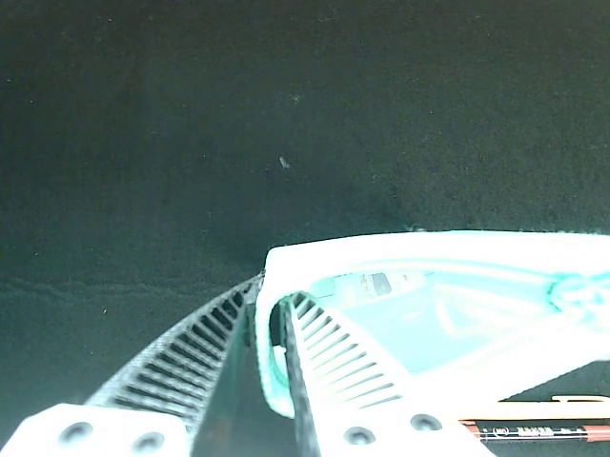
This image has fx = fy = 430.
| the spot at (263, 25) depth | 12.0 in |
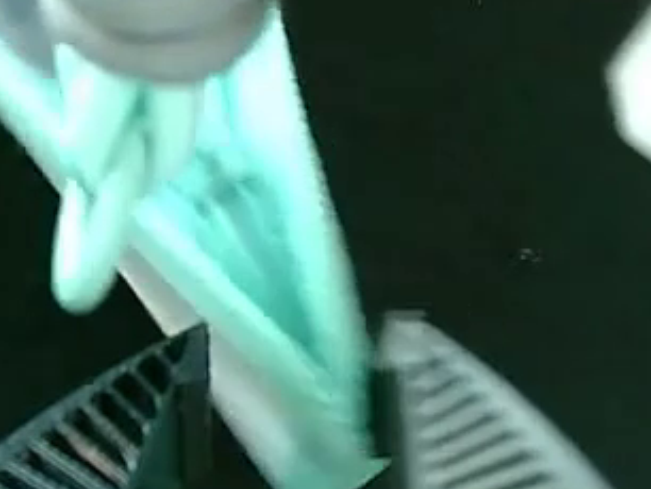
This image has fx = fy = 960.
| the spot at (639, 32) depth | 12.8 in |
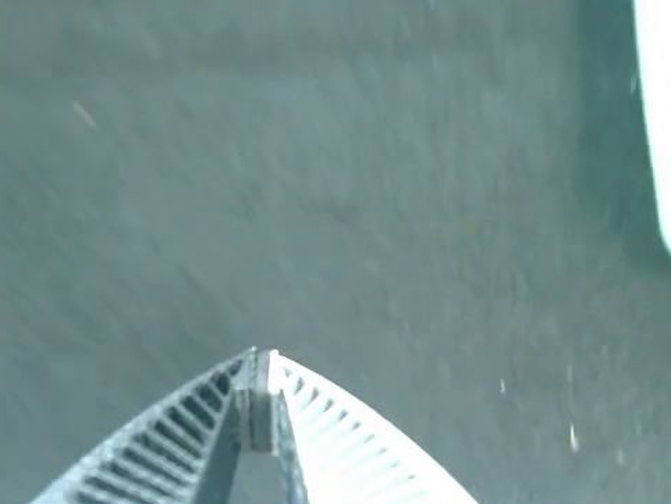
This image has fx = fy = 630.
| the spot at (532, 262) depth | 7.0 in |
